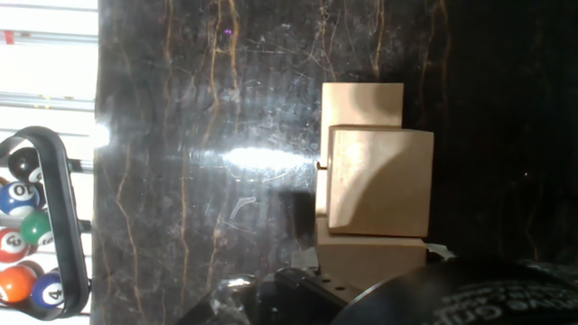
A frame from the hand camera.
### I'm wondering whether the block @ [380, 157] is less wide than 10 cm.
yes

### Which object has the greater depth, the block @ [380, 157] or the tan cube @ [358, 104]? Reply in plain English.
Out of the block @ [380, 157] and the tan cube @ [358, 104], the one further from the camera is the tan cube.

